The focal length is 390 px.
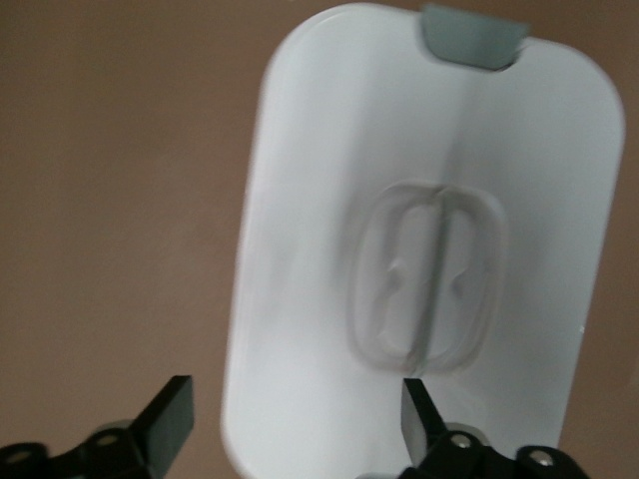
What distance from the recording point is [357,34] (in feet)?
0.690

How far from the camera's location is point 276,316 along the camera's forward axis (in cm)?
22.8

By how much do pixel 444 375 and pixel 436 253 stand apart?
76 millimetres

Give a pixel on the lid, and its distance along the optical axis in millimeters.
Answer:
(319, 180), 220 millimeters

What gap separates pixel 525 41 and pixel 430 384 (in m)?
0.208

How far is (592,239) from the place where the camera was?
23.3 cm

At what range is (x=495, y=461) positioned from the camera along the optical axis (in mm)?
103

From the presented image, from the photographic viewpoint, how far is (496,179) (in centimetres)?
22.5

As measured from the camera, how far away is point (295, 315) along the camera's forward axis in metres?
0.228

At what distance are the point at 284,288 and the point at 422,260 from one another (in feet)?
0.273

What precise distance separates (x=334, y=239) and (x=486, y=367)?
0.124 meters

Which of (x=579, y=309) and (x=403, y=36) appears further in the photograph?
(x=579, y=309)

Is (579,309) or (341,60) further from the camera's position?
(579,309)

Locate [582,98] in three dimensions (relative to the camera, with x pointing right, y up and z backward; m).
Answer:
(0.151, 0.085, -0.223)

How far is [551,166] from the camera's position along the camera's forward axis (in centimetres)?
22.6

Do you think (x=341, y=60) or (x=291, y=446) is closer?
(x=341, y=60)

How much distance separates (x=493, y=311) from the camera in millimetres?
235

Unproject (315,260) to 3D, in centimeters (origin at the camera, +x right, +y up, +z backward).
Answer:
(-0.4, -1.0, -22.5)
